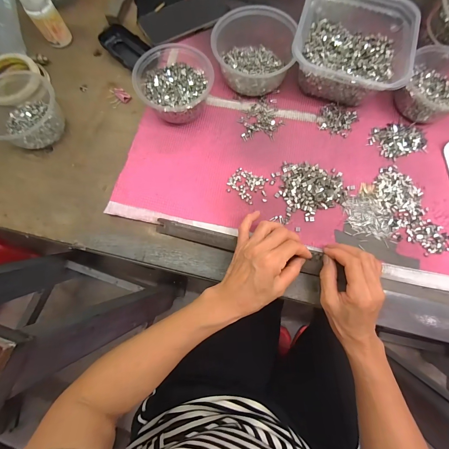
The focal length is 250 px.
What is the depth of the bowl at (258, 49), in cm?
40.7
